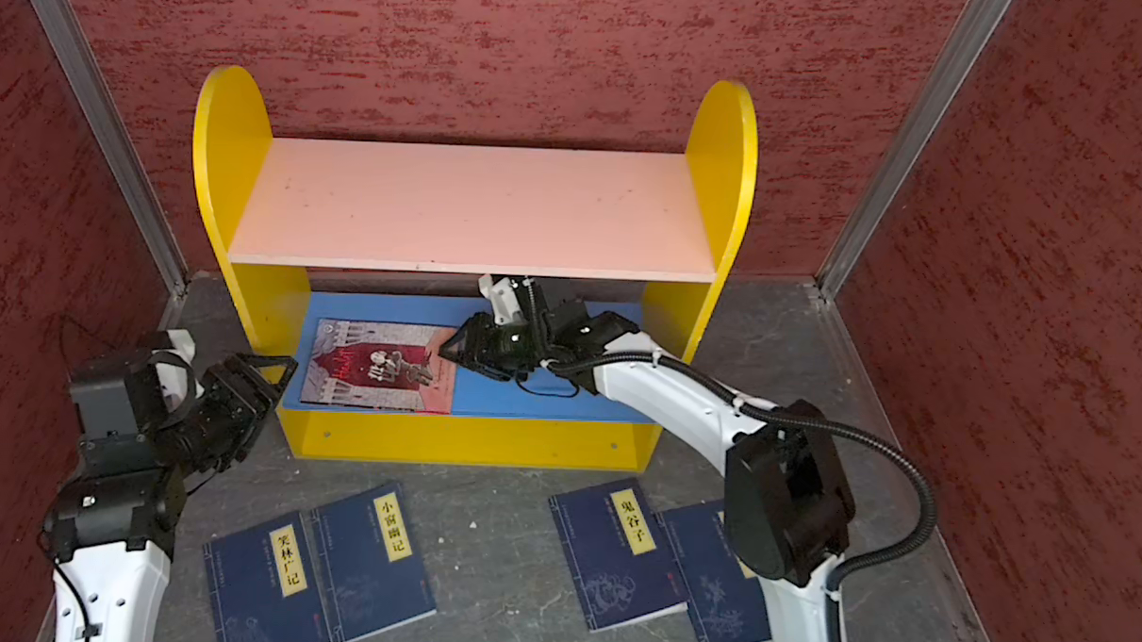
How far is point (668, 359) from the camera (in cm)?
65.1
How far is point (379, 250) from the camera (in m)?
0.692
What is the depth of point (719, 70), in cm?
96.2
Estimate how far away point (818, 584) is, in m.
0.579
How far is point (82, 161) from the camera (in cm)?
98.6
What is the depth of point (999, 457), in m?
0.888
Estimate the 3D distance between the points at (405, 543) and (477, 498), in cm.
12.1
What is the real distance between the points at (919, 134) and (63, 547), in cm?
118.5
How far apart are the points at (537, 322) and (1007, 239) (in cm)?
63.1
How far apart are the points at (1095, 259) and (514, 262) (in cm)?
64.1
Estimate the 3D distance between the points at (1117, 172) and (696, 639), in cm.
69.0
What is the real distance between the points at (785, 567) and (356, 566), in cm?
54.3
